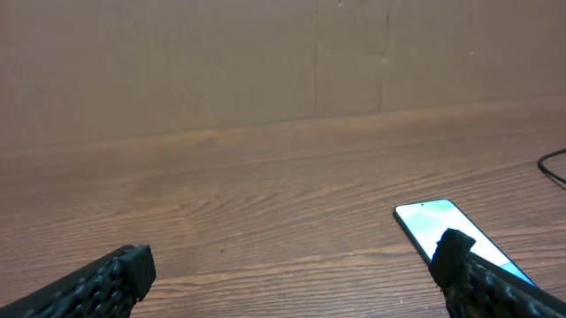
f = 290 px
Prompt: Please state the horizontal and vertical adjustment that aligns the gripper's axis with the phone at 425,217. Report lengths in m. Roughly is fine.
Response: right by 0.17; down by 0.14

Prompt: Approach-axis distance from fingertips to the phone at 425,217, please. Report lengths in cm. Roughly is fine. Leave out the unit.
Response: 20

